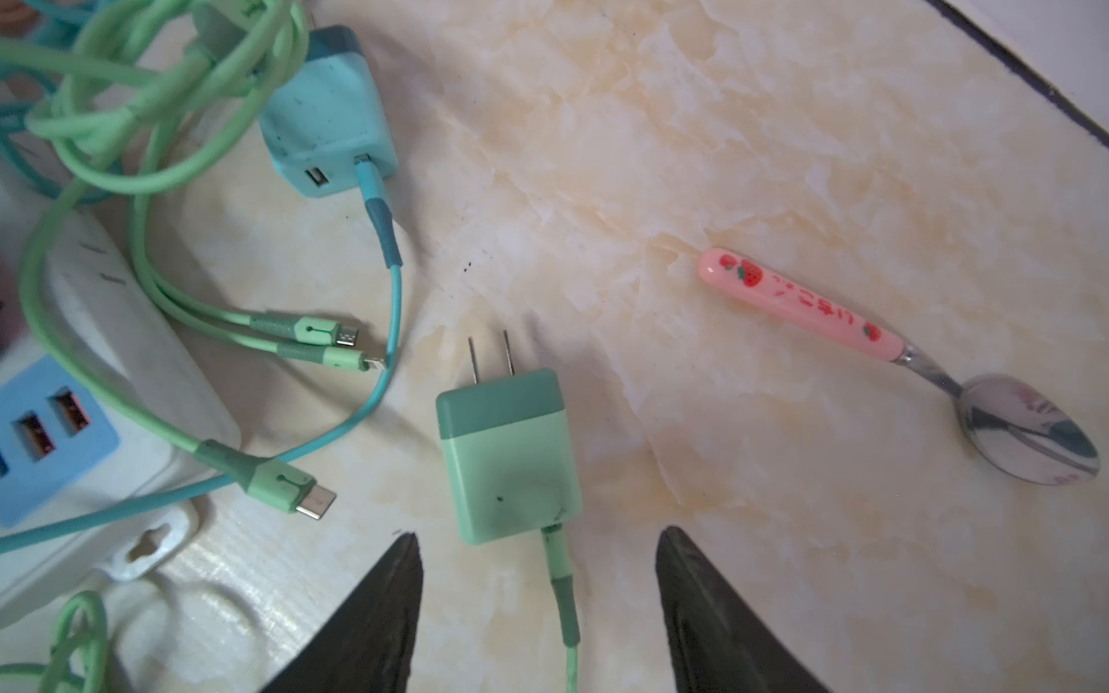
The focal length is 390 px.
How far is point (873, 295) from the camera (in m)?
0.176
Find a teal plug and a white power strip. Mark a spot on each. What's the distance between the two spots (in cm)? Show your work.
Teal plug: pixel (502, 420), depth ≈ 12.6 cm
White power strip: pixel (121, 335), depth ≈ 11.8 cm
Gap in the image plane ≈ 11.8 cm
Depth gap = 12.6 - 11.8 = 0.8 cm
Straight-line distance = √(gap in the image plane² + depth gap²) = √(11.8² + 0.8²) = 11.8 cm
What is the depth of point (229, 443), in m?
0.130
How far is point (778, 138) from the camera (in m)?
0.183
